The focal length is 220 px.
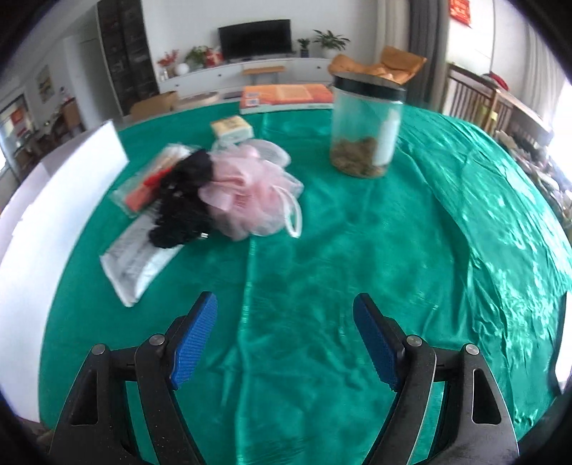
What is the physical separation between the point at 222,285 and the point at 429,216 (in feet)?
0.74

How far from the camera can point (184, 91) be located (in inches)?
84.59

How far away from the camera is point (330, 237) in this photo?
20.0 cm

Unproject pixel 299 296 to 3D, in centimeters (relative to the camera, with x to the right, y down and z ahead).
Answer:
(1.3, 4.4, 16.7)

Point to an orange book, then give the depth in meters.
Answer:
(286, 97), 0.409 meters

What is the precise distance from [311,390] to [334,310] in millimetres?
62

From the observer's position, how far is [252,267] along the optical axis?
0.19m

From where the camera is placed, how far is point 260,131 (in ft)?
1.13

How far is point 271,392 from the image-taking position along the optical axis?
0.406 feet

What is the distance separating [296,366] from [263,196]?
13.0cm

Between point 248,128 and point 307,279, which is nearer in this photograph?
point 307,279

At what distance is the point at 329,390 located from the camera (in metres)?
0.12

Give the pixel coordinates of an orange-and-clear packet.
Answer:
(150, 182)

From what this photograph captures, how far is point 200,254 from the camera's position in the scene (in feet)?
0.65

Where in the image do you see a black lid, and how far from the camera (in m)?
[368,87], 0.171 m

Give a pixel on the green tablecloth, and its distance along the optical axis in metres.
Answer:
(358, 250), 0.189 metres

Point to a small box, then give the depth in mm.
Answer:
(232, 129), 311 mm

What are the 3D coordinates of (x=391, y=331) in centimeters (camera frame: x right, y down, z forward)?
(4.3, 3.7, 7.5)

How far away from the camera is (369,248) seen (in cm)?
19.0

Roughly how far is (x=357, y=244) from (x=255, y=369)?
136mm

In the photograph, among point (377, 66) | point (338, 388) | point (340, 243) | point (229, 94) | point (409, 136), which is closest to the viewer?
point (338, 388)

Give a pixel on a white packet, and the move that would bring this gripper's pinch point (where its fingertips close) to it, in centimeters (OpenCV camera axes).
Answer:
(139, 261), offset (-13.3, -1.6, 4.4)

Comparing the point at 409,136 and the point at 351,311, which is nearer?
the point at 351,311
